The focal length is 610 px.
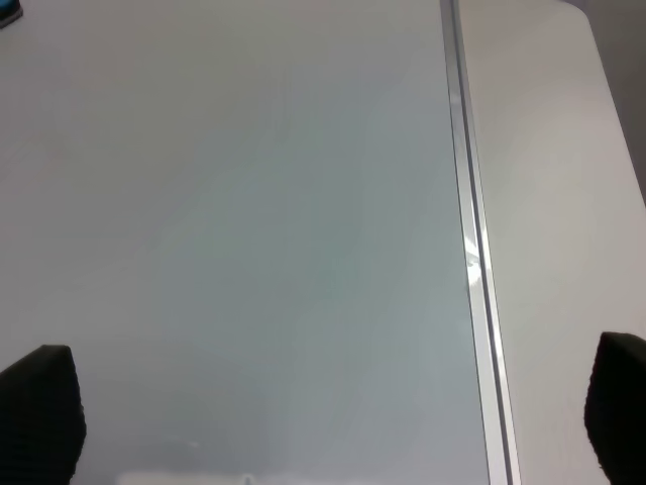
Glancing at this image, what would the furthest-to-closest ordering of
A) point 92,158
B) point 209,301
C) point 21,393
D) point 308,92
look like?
1. point 308,92
2. point 92,158
3. point 209,301
4. point 21,393

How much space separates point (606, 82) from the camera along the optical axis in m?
0.555

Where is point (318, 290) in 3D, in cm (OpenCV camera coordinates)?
(-0.5, 3.2, 42.1)

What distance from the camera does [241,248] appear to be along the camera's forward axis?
0.432 meters

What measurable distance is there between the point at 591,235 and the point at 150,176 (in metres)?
0.331

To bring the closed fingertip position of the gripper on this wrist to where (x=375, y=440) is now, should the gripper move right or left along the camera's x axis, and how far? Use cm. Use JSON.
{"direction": "right", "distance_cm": 2.8}

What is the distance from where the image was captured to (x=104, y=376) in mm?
377

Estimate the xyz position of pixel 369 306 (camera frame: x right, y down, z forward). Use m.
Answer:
(0.030, 0.043, 0.418)

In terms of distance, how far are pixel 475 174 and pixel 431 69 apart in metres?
0.118

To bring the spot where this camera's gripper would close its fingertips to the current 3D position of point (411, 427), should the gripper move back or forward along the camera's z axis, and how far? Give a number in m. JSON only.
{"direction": "forward", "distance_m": 0.257}

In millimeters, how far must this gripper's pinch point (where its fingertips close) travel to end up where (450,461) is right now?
277

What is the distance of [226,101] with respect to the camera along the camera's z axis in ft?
1.651

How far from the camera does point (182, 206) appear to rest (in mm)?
445

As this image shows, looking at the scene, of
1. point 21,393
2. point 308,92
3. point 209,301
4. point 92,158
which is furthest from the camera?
point 308,92

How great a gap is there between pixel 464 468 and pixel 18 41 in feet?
1.571

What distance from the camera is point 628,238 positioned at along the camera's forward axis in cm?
46.3

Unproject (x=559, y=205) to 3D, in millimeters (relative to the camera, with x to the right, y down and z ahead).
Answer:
(181, -29, 477)

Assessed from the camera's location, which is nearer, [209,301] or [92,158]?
[209,301]

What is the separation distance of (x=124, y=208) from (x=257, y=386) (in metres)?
0.162

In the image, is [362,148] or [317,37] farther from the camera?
[317,37]

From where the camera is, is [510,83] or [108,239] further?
[510,83]

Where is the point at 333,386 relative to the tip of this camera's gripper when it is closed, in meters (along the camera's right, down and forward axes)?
(0.003, 0.060, 0.266)

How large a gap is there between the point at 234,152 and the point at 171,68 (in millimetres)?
105

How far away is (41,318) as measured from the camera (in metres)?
0.392

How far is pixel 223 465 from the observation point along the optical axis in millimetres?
355

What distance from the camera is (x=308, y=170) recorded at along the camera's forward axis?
0.473 metres

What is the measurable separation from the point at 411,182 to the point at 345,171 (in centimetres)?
5.2
